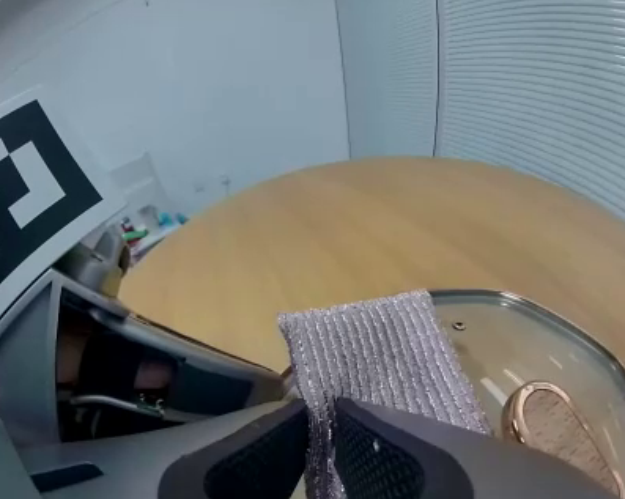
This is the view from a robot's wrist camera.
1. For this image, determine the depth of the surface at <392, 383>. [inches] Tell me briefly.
The z-distance from the camera to the surface at <392, 383> is 4.1 inches.
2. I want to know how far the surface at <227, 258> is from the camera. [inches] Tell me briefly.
The surface at <227, 258> lies at roughly 12.1 inches from the camera.
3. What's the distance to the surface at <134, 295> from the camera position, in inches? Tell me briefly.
In this image, the depth of the surface at <134, 295> is roughly 10.9 inches.
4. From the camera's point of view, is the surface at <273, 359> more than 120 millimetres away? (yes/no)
Yes
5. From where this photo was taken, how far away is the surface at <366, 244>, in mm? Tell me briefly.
Relative to the camera, the surface at <366, 244> sits at a depth of 290 millimetres.
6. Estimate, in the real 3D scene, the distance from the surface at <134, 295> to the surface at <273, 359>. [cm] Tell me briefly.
Taking depth into account, the surface at <134, 295> and the surface at <273, 359> are 23.6 centimetres apart.
